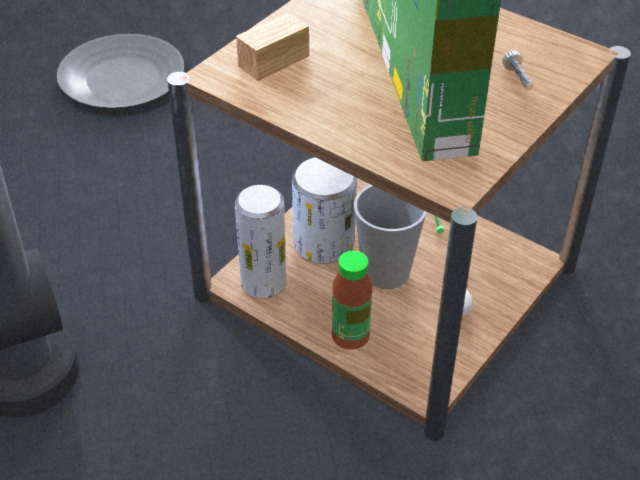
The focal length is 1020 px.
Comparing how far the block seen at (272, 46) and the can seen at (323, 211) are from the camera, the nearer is the block.
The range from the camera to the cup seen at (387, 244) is 111.9 centimeters.
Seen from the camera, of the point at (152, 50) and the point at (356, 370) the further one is the point at (152, 50).
